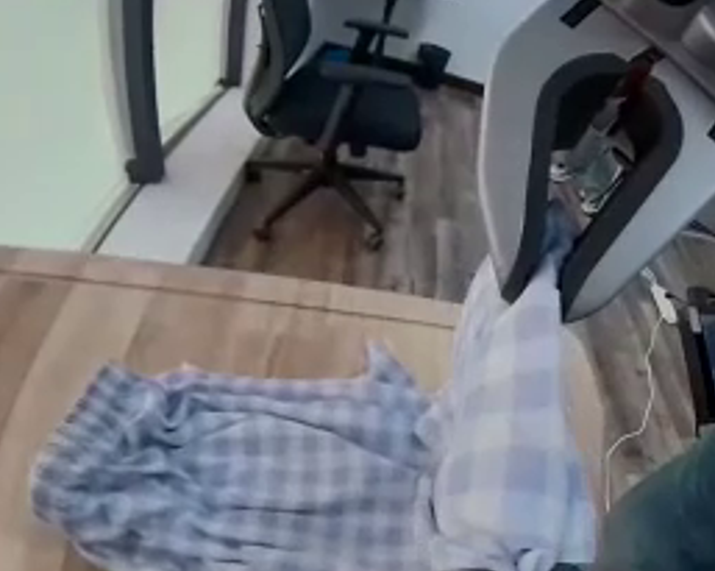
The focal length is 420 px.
* **camera range to the pants at pixel (226, 477) (inches):** 10.4
* **camera depth of the surface at (708, 107) (inches):** 4.3
* **the surface at (143, 293) to the pants at pixel (226, 477) dist (inches):** 7.7
* **the surface at (518, 569) distance from viewpoint (inches):** 3.3
